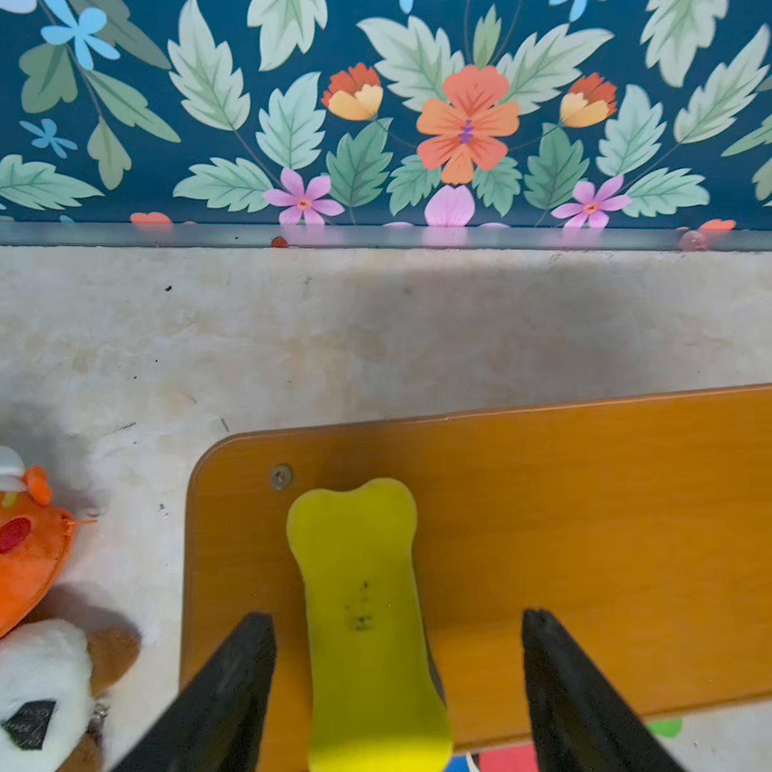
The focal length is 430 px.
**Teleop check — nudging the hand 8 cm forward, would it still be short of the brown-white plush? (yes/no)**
no

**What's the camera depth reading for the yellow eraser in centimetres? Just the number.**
11.0

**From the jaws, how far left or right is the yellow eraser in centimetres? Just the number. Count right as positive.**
-0.6

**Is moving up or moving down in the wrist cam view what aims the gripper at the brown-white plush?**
down

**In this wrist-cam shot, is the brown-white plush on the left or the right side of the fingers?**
left

